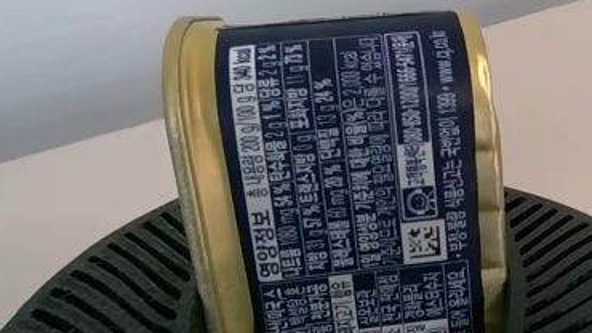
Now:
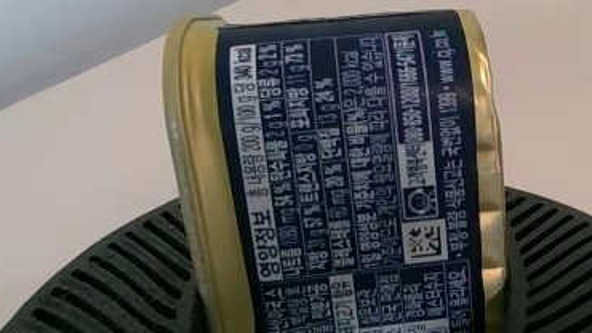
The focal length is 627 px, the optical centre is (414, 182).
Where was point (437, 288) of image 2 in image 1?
moved
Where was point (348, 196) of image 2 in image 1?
moved
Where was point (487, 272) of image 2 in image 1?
moved
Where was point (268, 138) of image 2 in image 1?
moved
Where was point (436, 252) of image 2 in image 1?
moved
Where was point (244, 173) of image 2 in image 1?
moved
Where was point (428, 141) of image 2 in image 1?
moved
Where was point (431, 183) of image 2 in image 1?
moved
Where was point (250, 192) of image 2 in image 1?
moved
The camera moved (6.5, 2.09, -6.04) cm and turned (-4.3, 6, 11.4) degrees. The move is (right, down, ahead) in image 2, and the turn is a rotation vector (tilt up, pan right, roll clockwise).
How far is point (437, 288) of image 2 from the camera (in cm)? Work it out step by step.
Match in image 1: it moved, so can't triangulate
Depth ≈ 9.8 cm
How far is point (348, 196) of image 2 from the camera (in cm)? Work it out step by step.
Match in image 1: it moved, so can't triangulate
Depth ≈ 9.3 cm
